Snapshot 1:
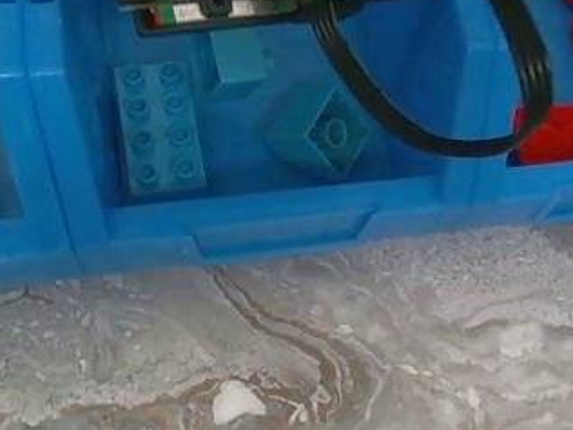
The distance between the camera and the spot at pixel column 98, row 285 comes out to 32 centimetres.
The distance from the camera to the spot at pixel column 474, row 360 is 31 centimetres.
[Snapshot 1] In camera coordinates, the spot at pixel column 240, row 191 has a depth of 33 centimetres.
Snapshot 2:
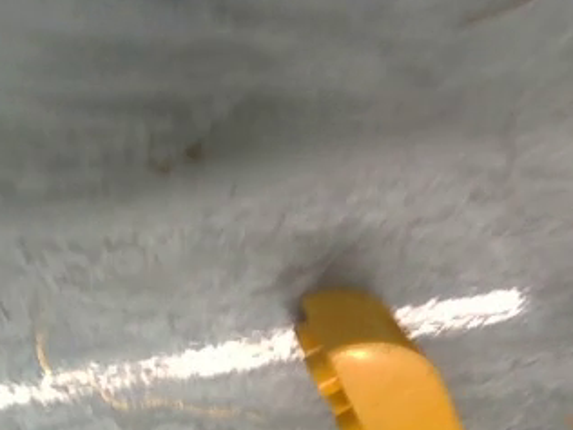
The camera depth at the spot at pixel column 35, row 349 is 16 centimetres.
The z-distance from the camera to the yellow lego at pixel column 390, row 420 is 14 centimetres.
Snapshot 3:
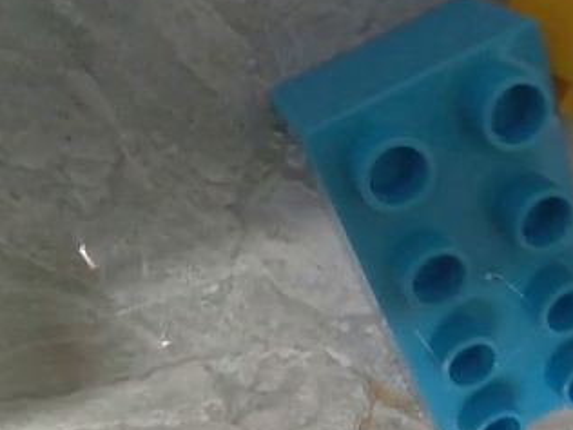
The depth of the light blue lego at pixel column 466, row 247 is 9 centimetres.
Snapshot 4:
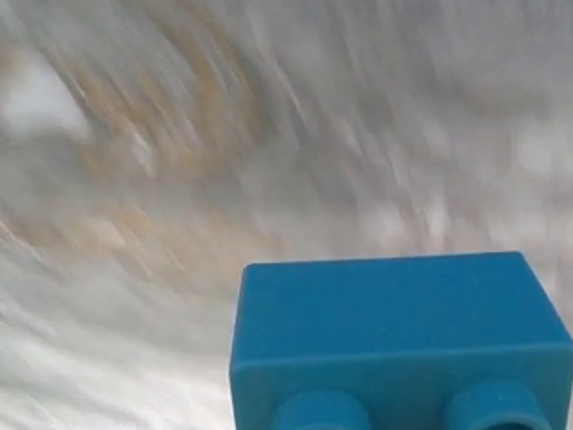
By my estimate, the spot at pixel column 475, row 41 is 18 centimetres from the camera.
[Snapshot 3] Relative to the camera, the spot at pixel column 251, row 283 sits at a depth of 11 centimetres.
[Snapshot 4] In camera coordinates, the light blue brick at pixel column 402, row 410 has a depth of 7 centimetres.
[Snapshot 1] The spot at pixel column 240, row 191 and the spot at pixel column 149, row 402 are 10 centimetres apart.
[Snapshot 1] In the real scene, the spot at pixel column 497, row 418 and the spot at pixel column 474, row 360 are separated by 3 centimetres, point to point.
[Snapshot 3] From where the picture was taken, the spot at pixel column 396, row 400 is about 13 centimetres away.
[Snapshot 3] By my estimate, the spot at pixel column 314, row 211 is 11 centimetres from the camera.
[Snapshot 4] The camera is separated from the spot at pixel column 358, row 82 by 18 centimetres.
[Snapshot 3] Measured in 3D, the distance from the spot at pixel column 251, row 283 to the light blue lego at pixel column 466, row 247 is 3 centimetres.
